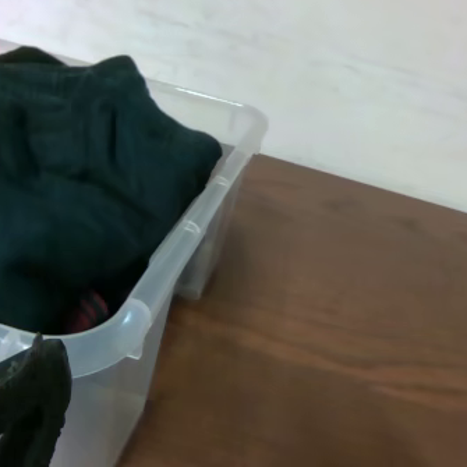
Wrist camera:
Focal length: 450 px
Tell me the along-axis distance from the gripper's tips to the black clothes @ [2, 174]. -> 5.2 in
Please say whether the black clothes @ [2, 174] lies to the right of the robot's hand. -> no
